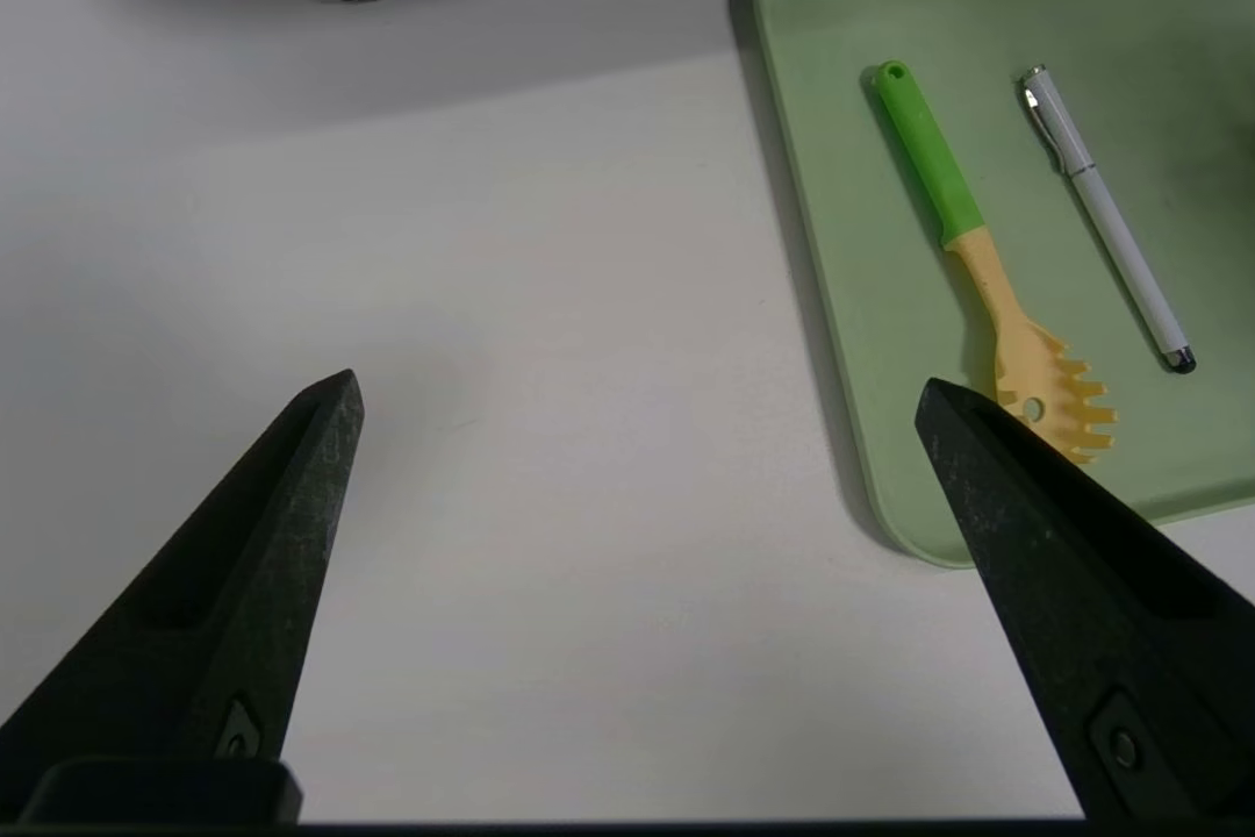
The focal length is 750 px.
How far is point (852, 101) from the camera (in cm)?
30.8
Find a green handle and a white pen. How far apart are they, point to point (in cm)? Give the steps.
Green handle: at (934, 163), depth: about 29.4 cm
White pen: at (1104, 220), depth: about 30.1 cm
Offset across the image: about 7.5 cm
Depth offset = 30.1 - 29.4 = 0.7 cm
Total distance = sqrt(offset across the image^2 + depth offset^2) = sqrt(7.5^2 + 0.7^2) = 7.5 cm
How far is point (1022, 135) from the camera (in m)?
0.310
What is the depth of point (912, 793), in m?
0.286
